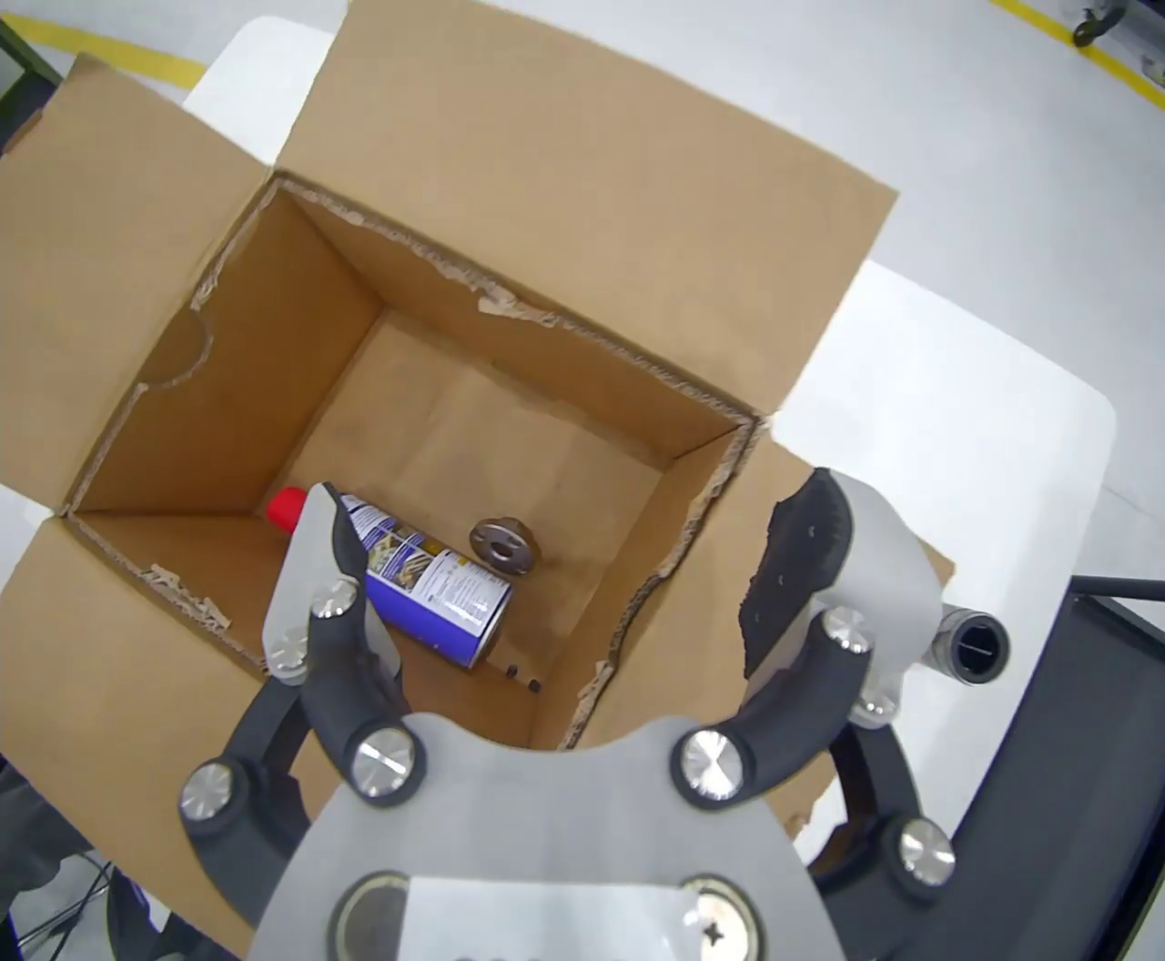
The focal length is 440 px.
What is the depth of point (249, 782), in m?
0.07
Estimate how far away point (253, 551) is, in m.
0.31
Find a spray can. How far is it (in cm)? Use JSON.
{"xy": [430, 591], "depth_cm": 29.8}
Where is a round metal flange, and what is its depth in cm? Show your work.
Location: (503, 541)
Edge pixels: (477, 523), (534, 565)
Size in the image = sqrt((534 - 477)^2 + (565 - 523)^2) = 71 px
Real size: about 5.4 cm
Distance = focal length * real size / size in the image = 440 * 5.4 / 71 = 33.5 cm
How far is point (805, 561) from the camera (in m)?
0.08
